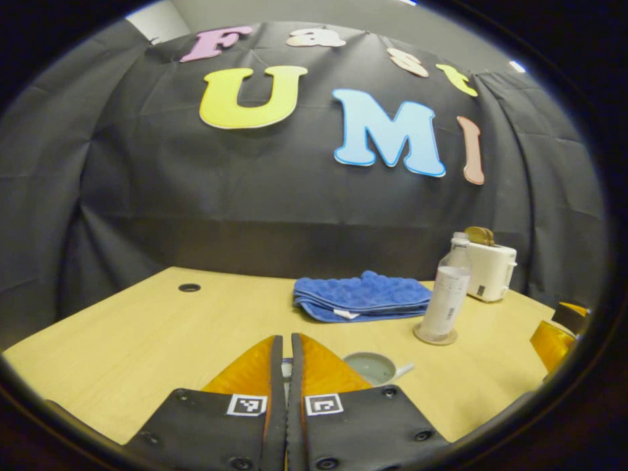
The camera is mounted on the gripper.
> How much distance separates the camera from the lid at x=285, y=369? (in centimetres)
~9.0 centimetres
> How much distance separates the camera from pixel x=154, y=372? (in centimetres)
~16.2 centimetres
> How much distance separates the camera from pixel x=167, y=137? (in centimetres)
~50.1 centimetres
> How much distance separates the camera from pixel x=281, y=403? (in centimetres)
~5.8 centimetres
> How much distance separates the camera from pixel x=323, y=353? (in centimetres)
~10.6 centimetres
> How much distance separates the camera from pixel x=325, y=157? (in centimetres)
~59.3 centimetres
